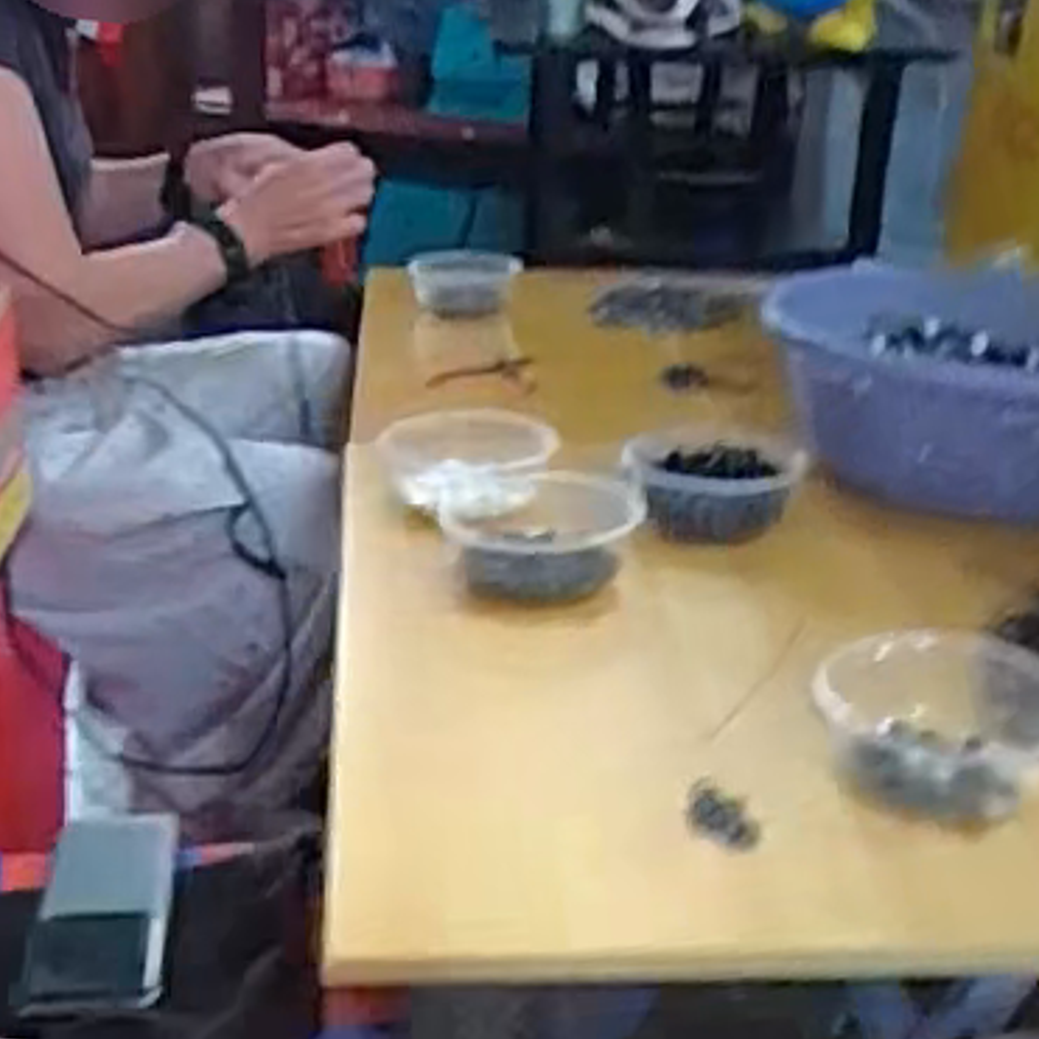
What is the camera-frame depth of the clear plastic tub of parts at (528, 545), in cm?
93.8
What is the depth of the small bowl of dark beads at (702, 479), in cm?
99.6
